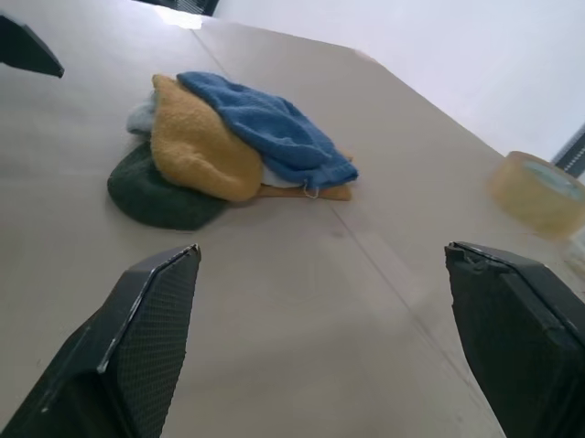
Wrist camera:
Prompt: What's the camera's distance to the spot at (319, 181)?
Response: 283 mm

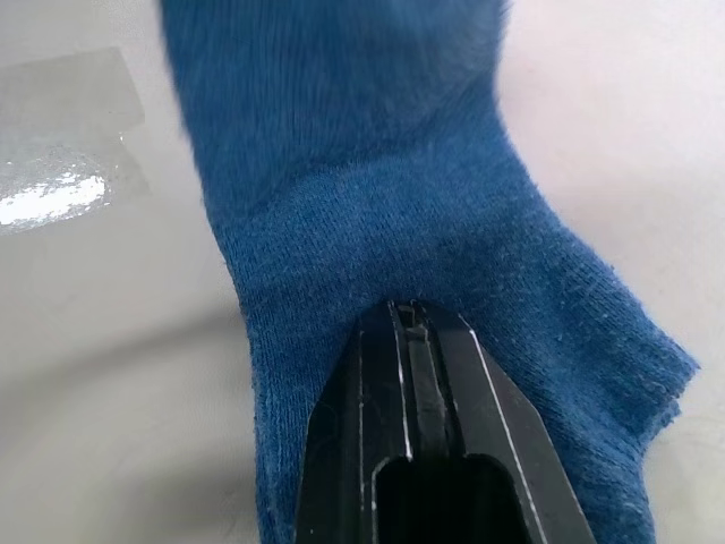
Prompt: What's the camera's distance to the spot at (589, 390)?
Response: 90 mm

